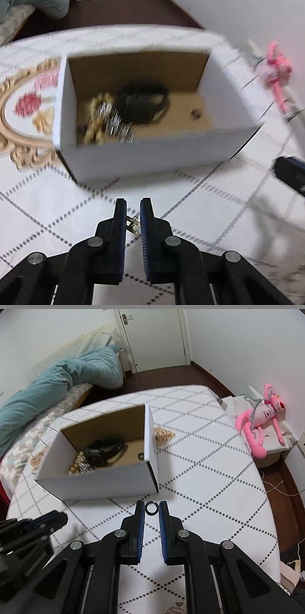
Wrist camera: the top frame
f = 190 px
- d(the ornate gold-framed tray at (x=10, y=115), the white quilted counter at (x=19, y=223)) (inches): 5.9
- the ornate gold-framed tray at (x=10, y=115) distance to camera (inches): 8.3
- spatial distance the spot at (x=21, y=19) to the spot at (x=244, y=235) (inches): 33.8
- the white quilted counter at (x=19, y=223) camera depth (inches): 6.0
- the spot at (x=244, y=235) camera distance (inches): 7.1
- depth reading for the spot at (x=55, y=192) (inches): 6.9
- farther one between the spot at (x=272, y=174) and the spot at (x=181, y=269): spot at (x=272, y=174)
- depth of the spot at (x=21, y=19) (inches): 18.1
